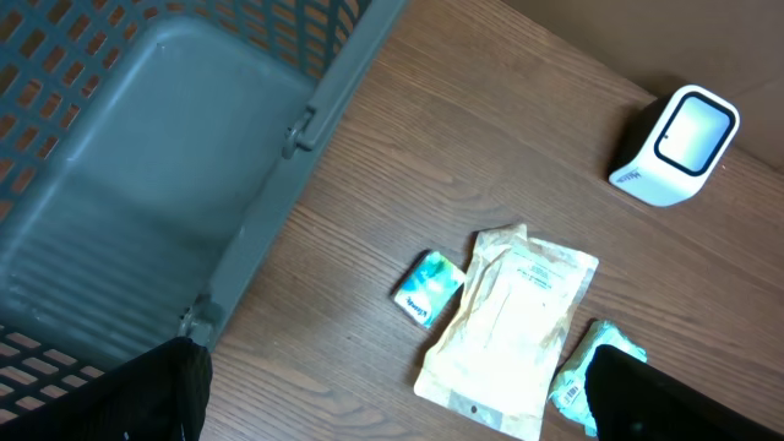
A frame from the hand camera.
Question: If a cursor that belongs on the white barcode scanner sat on the small teal packet at pixel x=434, y=281 instead, which way would it be off, right or left? Answer in JSON.
Answer: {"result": "left"}

Question: Would someone be mistaken to describe the small teal packet at pixel x=434, y=281 as bigger than the white barcode scanner? Answer in JSON.
Answer: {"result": "yes"}

Question: Which side of the white barcode scanner needs a block so the beige pouch can't slide sideways into it, left or right, from the camera's view? Answer in JSON.
Answer: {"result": "left"}

Question: Placing ten identical items end to end, which would make the longer row: ten of the white barcode scanner or the small teal packet at pixel x=434, y=281? Answer in JSON.
Answer: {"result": "the white barcode scanner"}

